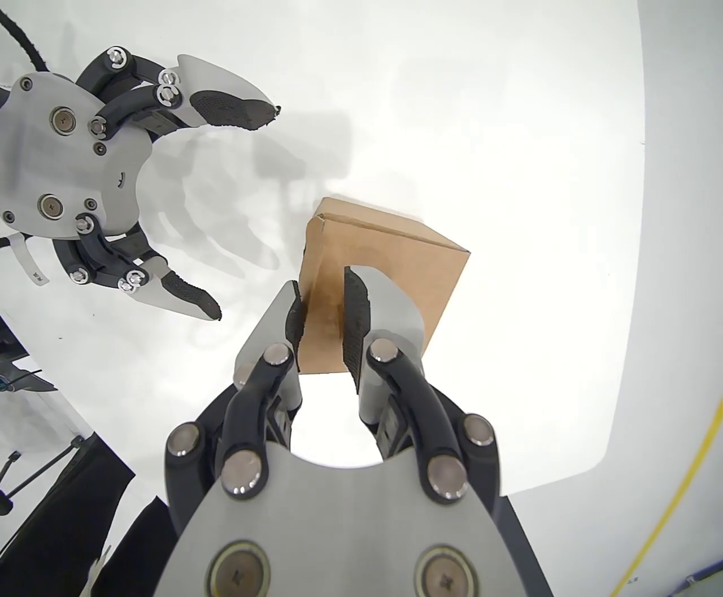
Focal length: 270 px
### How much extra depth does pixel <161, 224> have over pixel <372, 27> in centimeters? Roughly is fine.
About 5 cm.

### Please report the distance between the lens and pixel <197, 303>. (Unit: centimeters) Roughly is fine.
Close to 16 cm.

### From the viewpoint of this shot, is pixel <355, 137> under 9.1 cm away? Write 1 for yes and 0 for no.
0

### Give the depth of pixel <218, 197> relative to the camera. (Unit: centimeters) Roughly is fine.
Depth: 21 cm.

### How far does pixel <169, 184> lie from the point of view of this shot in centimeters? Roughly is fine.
Its depth is about 20 cm.

